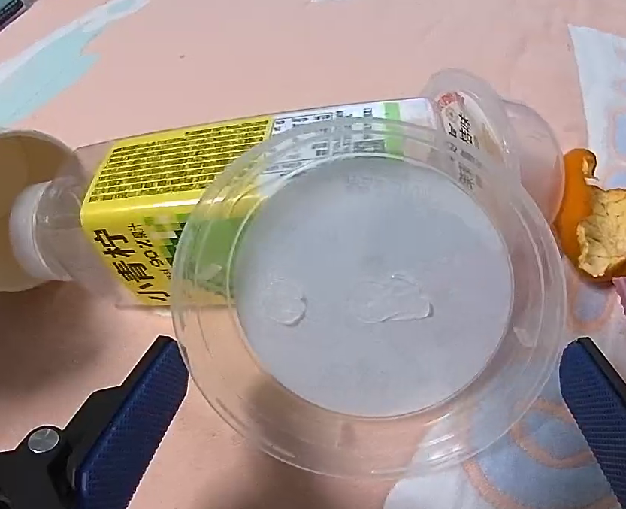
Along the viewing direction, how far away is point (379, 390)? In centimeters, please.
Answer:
About 12.4 centimeters
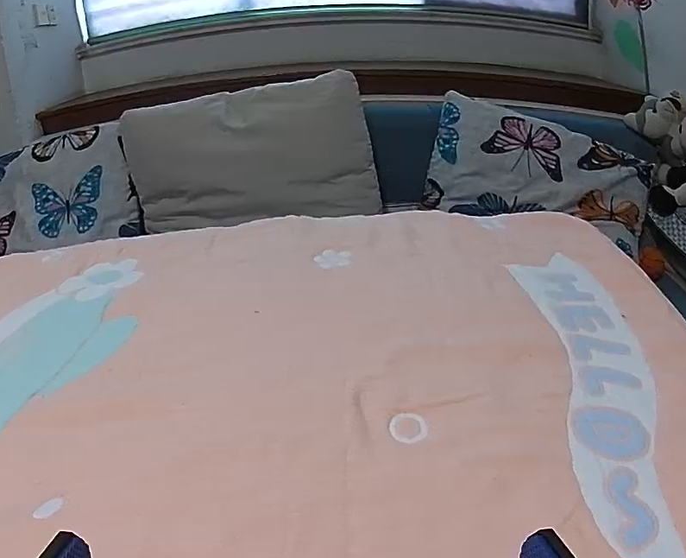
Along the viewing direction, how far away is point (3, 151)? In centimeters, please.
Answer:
About 140.1 centimeters
